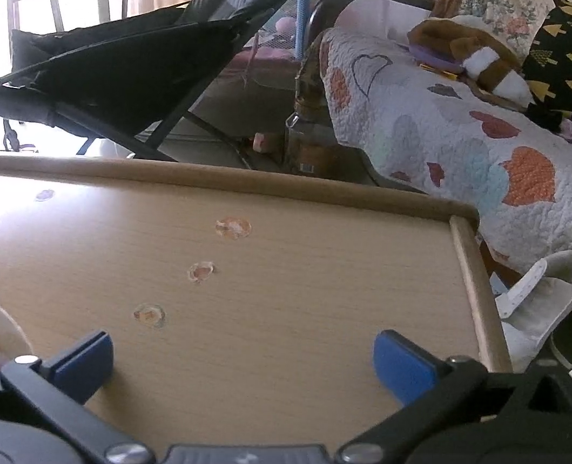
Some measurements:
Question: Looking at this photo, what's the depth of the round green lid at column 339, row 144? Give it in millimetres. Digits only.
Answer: not in the image

Question: Locate the worktop and estimate the distance from the camera (millimetres).
Answer: column 277, row 258, 206 mm

